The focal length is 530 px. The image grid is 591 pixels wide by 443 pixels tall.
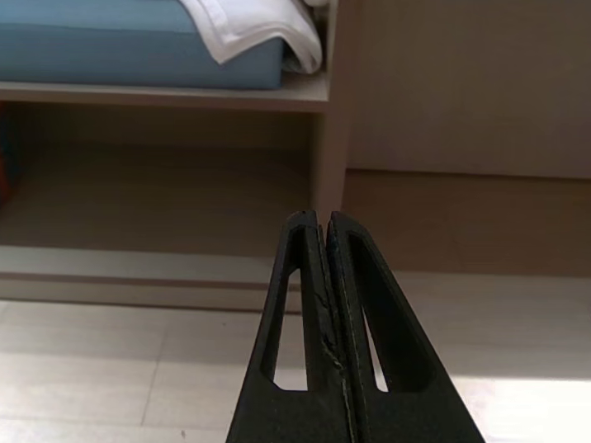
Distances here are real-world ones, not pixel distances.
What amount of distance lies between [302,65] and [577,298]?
0.725 m

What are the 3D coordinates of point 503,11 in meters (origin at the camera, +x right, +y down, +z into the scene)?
(0.452, -0.456, 1.194)

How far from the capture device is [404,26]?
1214 millimetres

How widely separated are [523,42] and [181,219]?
0.854 meters

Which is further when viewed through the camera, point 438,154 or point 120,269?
point 438,154

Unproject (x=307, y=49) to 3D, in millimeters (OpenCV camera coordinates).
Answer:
(17, -247, 785)

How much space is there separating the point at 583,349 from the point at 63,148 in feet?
3.948

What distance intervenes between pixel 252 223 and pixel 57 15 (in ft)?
1.697

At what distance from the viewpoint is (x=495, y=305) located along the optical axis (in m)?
1.050

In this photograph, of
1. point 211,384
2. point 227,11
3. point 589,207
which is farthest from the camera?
point 589,207

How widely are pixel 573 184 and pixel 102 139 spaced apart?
3.950 feet

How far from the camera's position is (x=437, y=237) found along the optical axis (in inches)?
47.47

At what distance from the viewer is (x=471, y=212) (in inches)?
50.56

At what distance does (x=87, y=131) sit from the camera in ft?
4.343

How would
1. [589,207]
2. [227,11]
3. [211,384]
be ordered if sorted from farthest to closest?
1. [589,207]
2. [211,384]
3. [227,11]

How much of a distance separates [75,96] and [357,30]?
0.404 meters

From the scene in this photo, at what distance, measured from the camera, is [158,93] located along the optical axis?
2.502 feet

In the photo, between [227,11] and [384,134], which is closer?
[227,11]

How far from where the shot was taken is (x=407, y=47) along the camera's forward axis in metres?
1.237

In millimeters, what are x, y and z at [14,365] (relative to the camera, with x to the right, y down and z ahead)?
(-473, 242, 878)

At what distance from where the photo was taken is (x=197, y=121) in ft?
4.259

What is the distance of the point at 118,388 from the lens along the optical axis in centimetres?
85.6

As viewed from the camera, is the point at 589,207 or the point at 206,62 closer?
the point at 206,62
